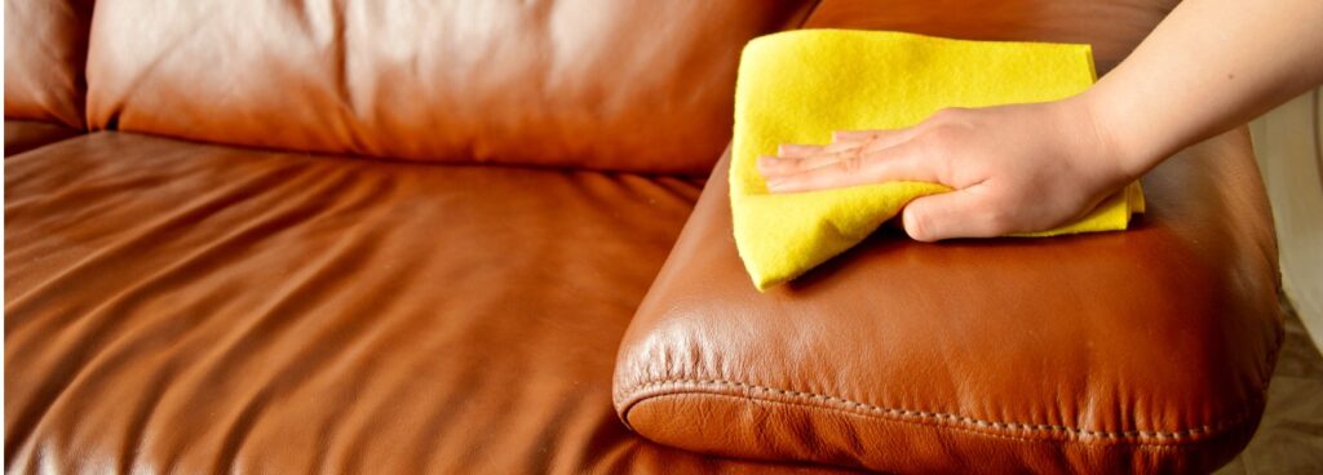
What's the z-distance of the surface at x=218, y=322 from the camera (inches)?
Approx. 32.3 in.
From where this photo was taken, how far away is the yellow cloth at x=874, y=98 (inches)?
Approx. 30.5 in.
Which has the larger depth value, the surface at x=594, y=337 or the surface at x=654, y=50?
The surface at x=654, y=50.
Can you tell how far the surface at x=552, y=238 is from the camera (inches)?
Approx. 35.3 in.
